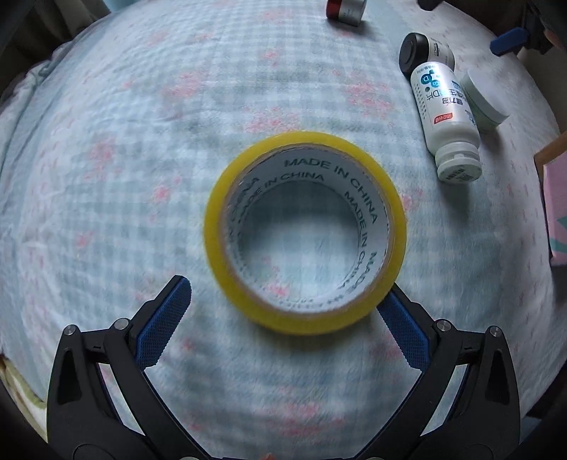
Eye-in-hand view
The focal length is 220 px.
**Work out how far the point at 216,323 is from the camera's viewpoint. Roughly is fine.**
The point at 216,323 sits about 12 cm away.

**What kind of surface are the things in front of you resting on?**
A checked, floral-patterned cloth

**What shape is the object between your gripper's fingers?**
It is a round ring with a wide hole in the middle.

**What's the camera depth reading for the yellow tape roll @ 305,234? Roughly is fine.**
13 cm, roughly.

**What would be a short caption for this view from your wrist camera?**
Gripper over a roll of tape

